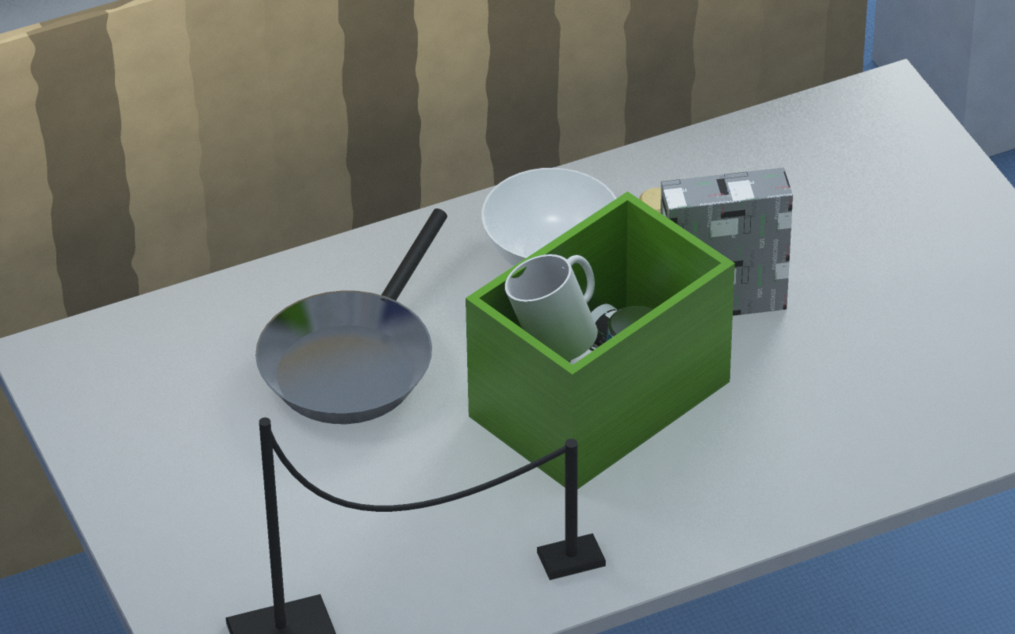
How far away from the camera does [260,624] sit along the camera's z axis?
4824mm

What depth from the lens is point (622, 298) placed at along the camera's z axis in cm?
521.4

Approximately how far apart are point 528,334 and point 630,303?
344 millimetres

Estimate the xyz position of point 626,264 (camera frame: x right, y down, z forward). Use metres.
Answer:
(0.162, -0.072, 5.175)

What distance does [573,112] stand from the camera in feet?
18.477

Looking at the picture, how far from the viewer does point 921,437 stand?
5073 mm

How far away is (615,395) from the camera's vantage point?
16.261ft

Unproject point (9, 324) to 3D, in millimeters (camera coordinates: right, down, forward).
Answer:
(-713, 11, 5424)

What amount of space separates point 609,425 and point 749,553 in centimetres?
25.2

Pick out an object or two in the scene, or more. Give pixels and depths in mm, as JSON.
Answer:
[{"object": "pan", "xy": [350, 347], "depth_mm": 5205}, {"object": "mug", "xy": [554, 303], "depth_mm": 4938}]

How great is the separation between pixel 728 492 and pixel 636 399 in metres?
0.173

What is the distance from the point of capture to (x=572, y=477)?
4.799 metres

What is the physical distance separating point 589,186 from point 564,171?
0.138ft

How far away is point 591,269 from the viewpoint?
5.119 m

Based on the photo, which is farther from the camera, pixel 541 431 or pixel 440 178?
pixel 440 178

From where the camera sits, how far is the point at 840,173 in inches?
214.96

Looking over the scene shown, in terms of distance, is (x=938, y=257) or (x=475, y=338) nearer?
(x=475, y=338)
